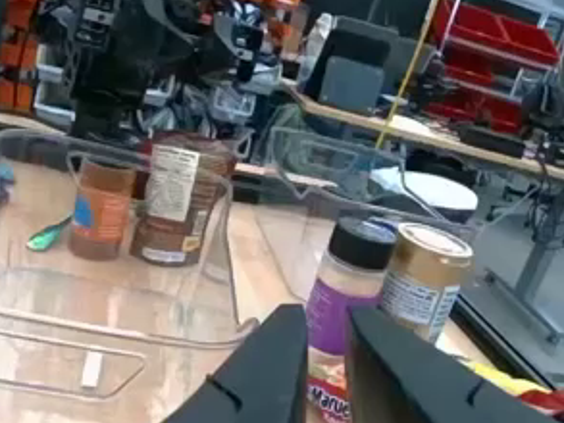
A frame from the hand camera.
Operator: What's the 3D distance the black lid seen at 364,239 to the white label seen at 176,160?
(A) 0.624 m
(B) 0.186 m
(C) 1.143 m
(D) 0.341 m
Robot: B
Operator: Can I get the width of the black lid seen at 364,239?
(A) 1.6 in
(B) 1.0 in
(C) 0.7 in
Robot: A
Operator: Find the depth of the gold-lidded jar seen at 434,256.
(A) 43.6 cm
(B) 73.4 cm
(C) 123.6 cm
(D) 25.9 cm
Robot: A
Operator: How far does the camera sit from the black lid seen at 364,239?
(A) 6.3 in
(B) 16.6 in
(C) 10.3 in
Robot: B
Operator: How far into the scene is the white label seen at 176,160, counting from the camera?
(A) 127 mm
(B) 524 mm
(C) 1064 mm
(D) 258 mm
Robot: B
